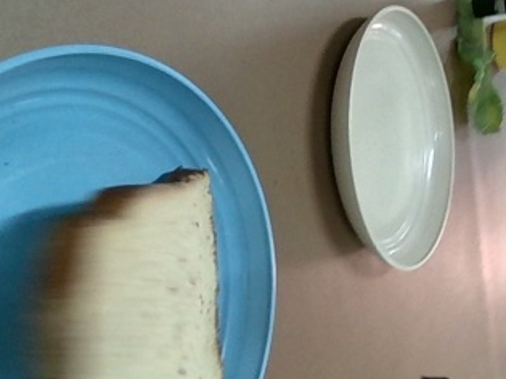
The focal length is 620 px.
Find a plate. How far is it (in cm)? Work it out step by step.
Position in the image: (391, 95)
Edge pixels: (392, 7), (392, 265)
Apparent size = 265 - 7 = 258 px
Real size ≈ 20.1 cm
Distance = focal length × real size / apparent size = 620 × 20.1 / 258 = 48.3 cm
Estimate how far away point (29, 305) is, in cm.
22.1
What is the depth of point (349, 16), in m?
0.46
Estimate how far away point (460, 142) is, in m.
0.68
